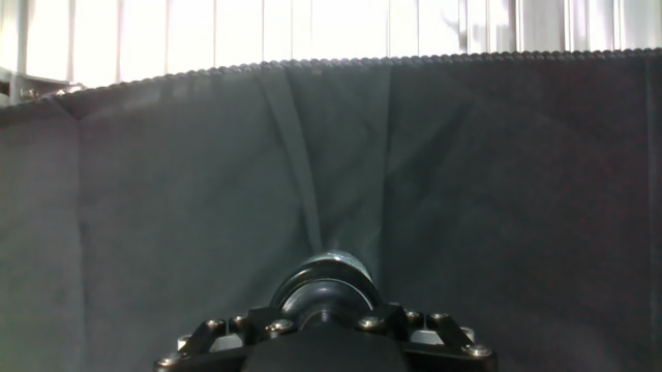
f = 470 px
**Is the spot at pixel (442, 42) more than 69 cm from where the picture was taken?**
no

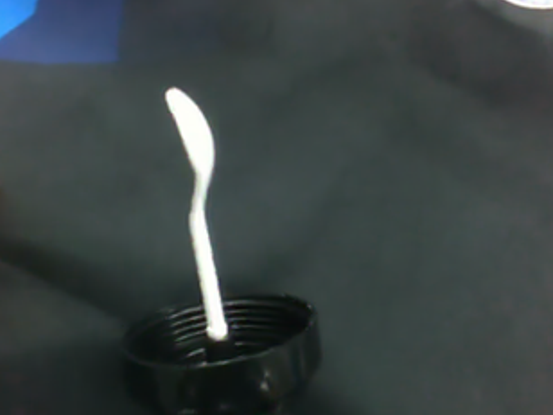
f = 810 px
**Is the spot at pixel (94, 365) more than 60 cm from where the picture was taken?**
no

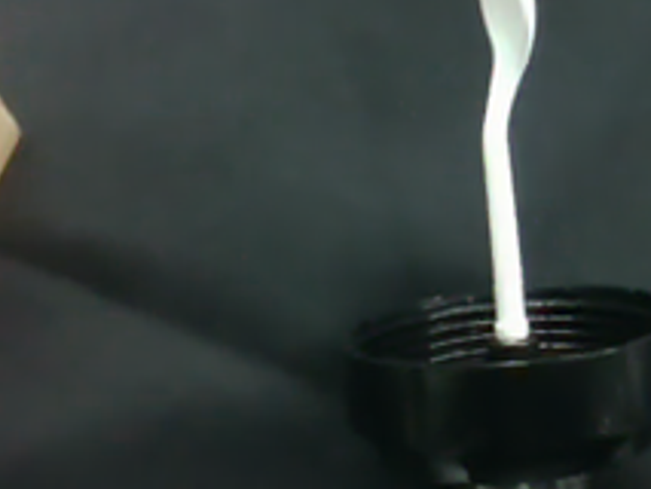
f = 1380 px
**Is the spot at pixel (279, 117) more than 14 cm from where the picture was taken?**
yes

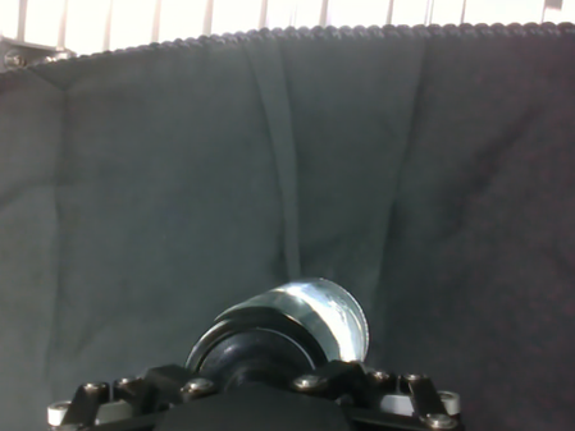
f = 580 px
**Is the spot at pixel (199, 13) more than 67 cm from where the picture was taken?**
no

